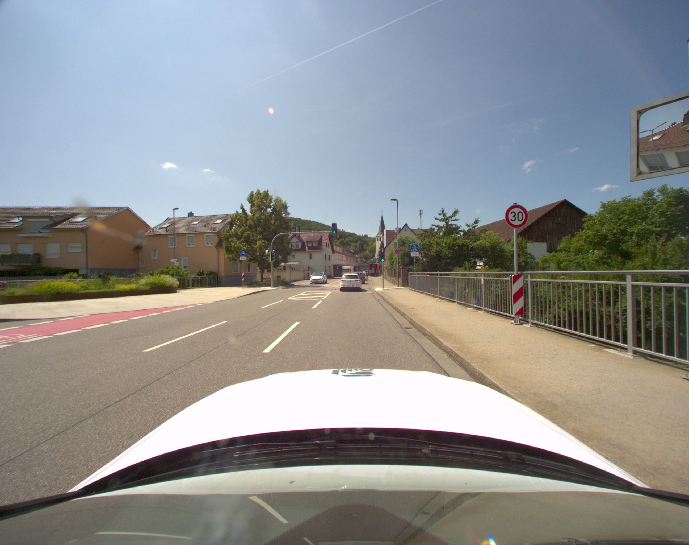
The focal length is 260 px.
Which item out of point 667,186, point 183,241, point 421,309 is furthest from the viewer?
point 183,241

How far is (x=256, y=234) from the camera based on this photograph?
30097 mm

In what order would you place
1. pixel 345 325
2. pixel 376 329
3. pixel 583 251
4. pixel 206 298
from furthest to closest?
pixel 583 251 > pixel 206 298 > pixel 345 325 > pixel 376 329

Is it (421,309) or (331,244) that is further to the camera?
(331,244)

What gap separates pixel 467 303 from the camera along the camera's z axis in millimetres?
9664

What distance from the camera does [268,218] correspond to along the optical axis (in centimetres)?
2792

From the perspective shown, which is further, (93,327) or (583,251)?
(583,251)

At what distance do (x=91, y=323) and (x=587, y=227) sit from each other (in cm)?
3096

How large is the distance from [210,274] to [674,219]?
3948 cm

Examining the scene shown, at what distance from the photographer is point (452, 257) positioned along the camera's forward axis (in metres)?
22.3

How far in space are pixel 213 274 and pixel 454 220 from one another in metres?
27.3

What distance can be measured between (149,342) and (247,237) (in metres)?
23.4

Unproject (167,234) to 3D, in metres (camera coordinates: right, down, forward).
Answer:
(-22.86, -4.57, 32.49)

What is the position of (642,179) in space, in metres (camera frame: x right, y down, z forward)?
(3.77, -1.16, 3.31)

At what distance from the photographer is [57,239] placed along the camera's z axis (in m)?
28.7

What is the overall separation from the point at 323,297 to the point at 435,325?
9680 mm

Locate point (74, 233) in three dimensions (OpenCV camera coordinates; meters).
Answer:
(-30.78, -4.09, 28.83)

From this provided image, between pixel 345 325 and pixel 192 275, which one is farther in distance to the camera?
pixel 192 275

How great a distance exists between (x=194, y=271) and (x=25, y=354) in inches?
1190

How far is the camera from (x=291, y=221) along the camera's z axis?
97.7 feet

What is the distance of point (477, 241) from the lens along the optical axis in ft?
75.2

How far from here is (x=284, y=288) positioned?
78.2ft

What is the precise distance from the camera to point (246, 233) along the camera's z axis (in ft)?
88.6
